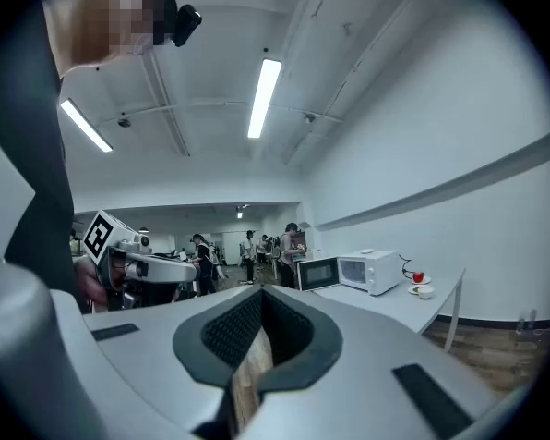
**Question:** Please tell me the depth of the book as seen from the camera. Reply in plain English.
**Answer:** I'd need a view that shows the book, and this one doesn't.

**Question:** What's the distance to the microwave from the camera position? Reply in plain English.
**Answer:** Measured from the camera, the microwave is 0.77 m away.

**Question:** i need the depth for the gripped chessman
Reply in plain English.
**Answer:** I'd need a view that shows the gripped chessman, and this one doesn't.

